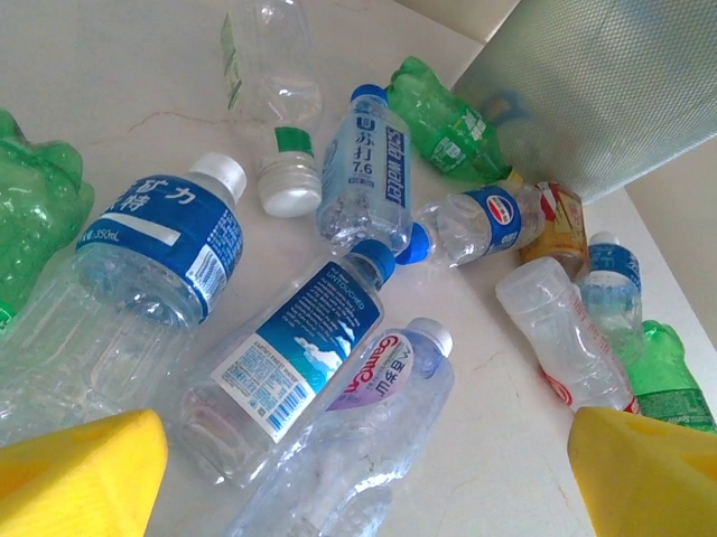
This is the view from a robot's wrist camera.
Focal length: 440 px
Query: Of the right or left border of the picture, which does the green bottle located at (x=46, y=200) sit away from?
Result: right
Query: Someone behind the camera has a finger on the green bottle located at (x=46, y=200). Should I tell them to slide it left or right to reach the blue-labelled bottle located at (x=366, y=161)?
Result: right
